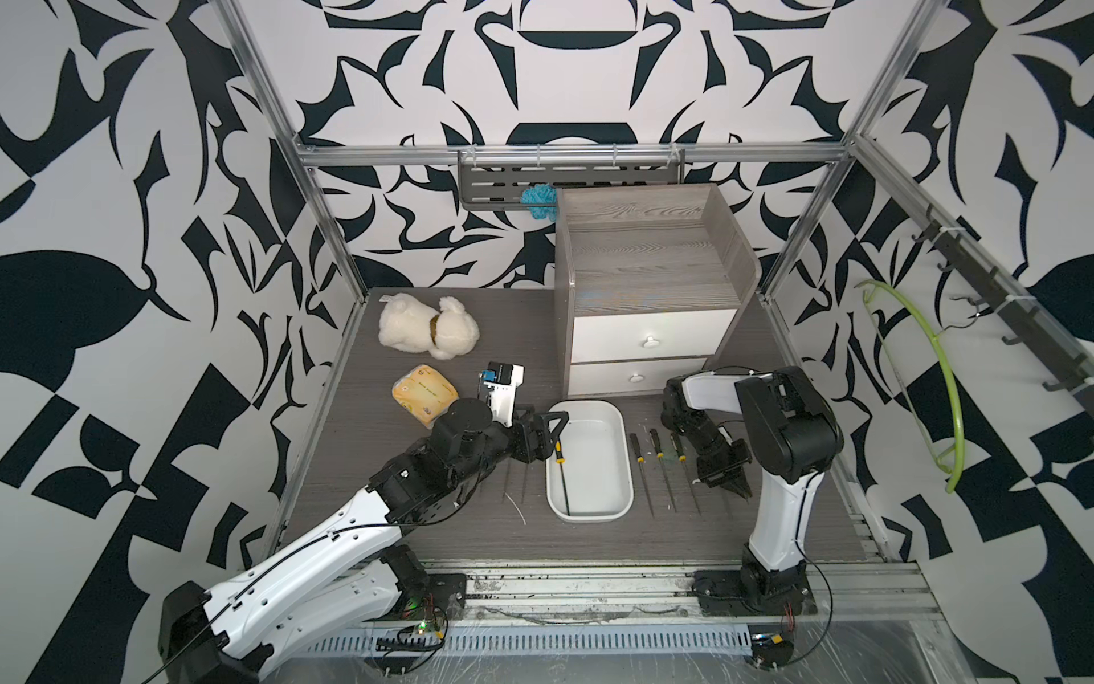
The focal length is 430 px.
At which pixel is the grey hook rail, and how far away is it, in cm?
(1006, 294), 60.4 cm
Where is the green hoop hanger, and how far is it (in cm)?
(872, 285), 85.5 cm
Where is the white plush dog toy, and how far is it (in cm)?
(407, 324), 99.9 cm
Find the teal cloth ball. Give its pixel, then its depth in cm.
(542, 200), 92.1 cm
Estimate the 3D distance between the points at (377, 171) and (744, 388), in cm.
88.8
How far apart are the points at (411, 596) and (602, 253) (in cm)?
66.7
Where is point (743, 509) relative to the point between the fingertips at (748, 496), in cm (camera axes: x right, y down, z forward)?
0.0, 3.3, 2.3
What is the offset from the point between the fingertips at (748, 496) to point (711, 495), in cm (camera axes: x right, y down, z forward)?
-5.7, 1.1, 3.8
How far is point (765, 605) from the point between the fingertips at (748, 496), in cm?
19.1
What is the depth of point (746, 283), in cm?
73.5
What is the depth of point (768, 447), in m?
0.549
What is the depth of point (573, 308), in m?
0.740
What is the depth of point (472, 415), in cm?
53.9
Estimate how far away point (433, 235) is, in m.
1.134
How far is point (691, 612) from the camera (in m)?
0.737
